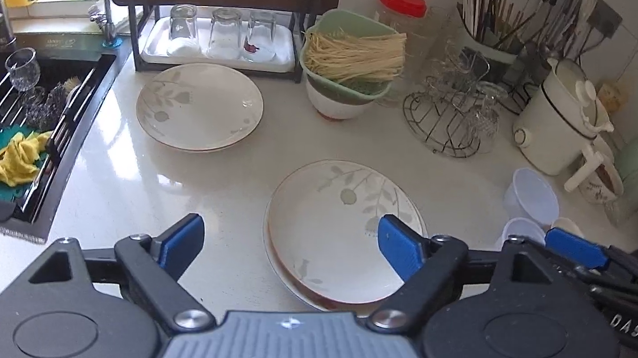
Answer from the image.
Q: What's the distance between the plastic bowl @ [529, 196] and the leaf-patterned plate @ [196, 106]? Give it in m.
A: 0.597 m
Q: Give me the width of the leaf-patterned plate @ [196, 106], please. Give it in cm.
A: 18.3 cm
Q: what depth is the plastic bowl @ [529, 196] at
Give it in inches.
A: 19.4 in
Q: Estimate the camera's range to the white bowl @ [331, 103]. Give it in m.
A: 0.476 m
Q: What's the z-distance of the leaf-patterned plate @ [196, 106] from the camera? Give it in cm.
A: 49.6 cm
